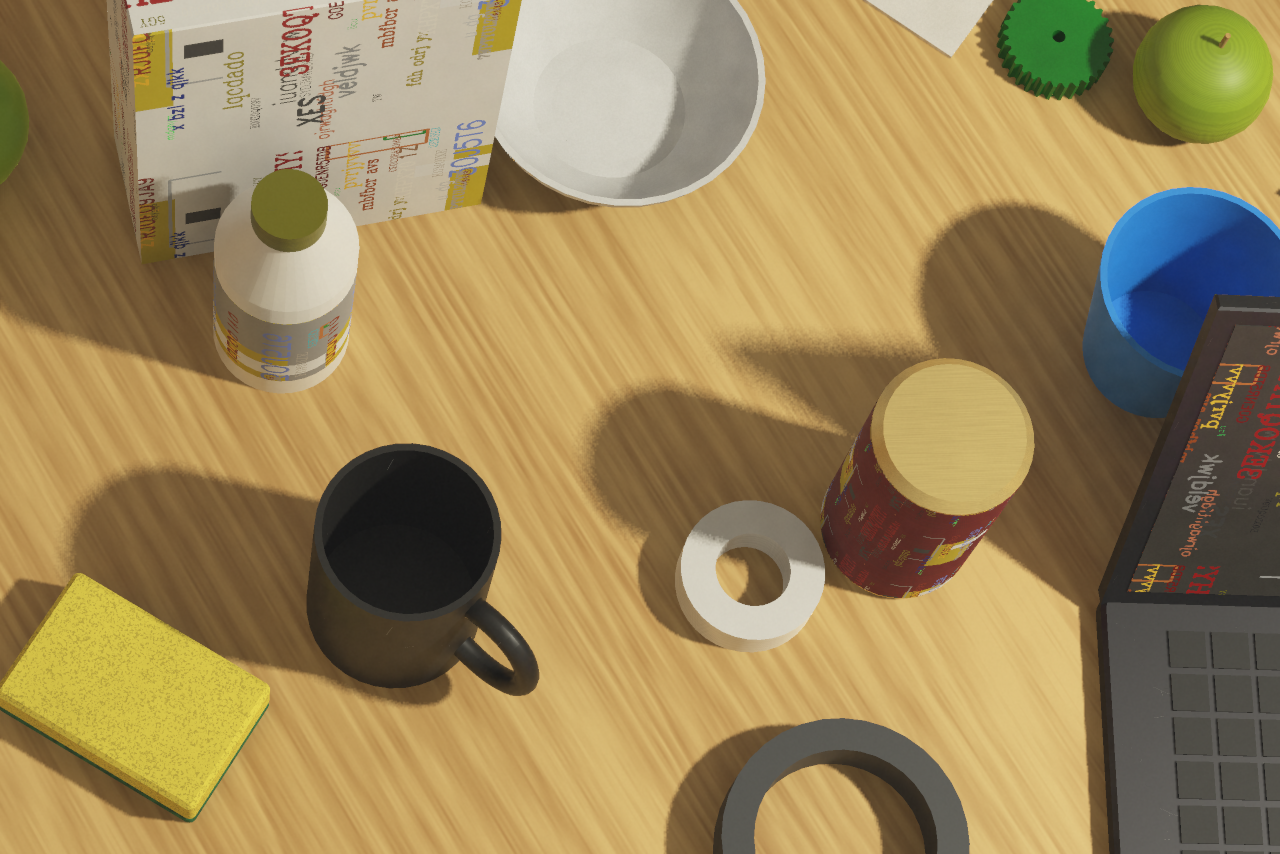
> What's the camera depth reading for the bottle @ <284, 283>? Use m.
~1.30 metres
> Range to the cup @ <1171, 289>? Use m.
~1.46 metres
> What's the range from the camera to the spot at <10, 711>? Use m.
~1.32 metres
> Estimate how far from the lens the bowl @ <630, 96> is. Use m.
~1.46 metres
